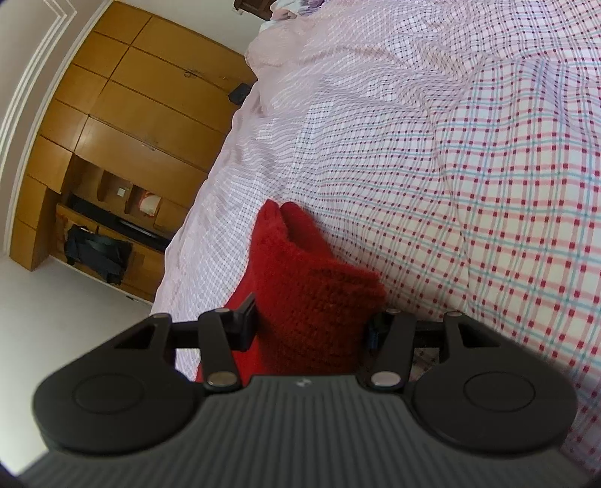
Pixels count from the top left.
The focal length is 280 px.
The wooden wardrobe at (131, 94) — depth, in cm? 193
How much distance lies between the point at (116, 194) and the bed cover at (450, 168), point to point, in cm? 319
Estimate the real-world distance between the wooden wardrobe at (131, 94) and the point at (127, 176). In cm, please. 76
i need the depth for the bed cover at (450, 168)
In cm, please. 11
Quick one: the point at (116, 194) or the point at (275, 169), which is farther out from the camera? point at (116, 194)
